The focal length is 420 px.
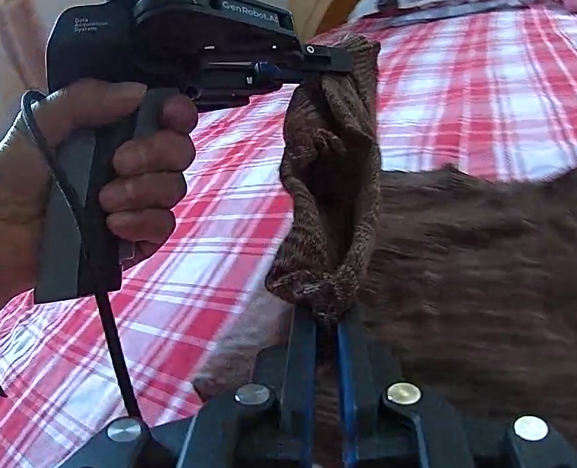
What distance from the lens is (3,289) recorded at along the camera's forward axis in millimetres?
165

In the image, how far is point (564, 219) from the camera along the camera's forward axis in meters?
0.241

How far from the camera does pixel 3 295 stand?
0.546ft

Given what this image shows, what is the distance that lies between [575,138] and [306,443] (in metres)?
0.402

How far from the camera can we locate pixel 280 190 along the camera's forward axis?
17.40 inches

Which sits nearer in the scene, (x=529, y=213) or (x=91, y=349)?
(x=529, y=213)

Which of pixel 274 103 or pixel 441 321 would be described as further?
pixel 274 103

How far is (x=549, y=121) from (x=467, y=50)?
447 millimetres

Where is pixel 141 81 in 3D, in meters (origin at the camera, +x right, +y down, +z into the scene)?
(-0.069, -0.069, 0.174)

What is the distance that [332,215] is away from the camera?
0.157 meters

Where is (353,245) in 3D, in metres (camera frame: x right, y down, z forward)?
(0.023, 0.004, 0.145)

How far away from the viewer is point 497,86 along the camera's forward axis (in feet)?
1.695

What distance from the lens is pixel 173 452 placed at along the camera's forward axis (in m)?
0.072

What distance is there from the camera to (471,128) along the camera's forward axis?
1.406 ft

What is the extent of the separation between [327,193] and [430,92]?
19.46 inches

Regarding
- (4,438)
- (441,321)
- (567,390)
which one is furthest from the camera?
(4,438)

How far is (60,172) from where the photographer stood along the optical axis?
155 millimetres

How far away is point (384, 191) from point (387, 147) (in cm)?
10.3

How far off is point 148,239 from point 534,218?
252 millimetres

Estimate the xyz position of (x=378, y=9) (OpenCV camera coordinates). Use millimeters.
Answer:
(292, -750, 1210)

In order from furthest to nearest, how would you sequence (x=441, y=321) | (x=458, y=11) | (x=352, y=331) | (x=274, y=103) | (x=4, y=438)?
1. (x=458, y=11)
2. (x=274, y=103)
3. (x=4, y=438)
4. (x=441, y=321)
5. (x=352, y=331)

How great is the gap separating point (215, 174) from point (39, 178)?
0.414m

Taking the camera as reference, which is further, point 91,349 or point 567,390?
point 91,349
